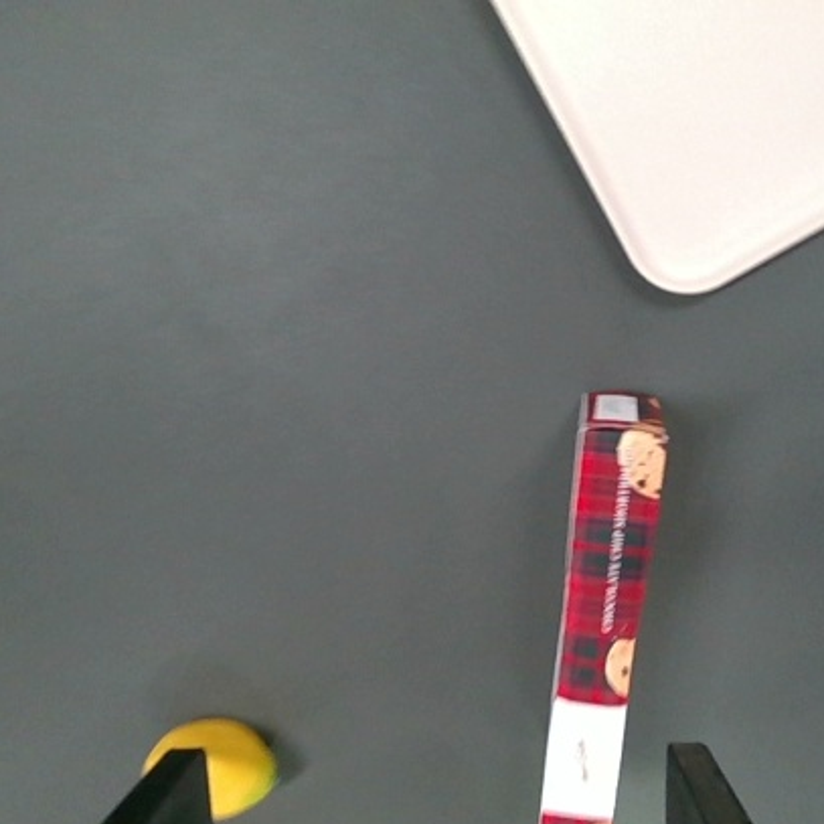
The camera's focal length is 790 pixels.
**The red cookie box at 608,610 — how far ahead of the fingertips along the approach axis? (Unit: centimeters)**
Approximately 23.1cm.

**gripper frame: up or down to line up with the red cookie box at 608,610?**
You'd move down.

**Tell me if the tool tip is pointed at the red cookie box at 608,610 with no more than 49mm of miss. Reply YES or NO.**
NO

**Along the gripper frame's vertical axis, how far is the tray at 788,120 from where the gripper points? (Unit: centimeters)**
Move 20.0cm up.

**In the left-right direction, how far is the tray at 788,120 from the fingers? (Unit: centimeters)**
Roughly 16.4cm right.

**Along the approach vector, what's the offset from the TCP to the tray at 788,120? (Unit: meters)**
Something like 0.264m.

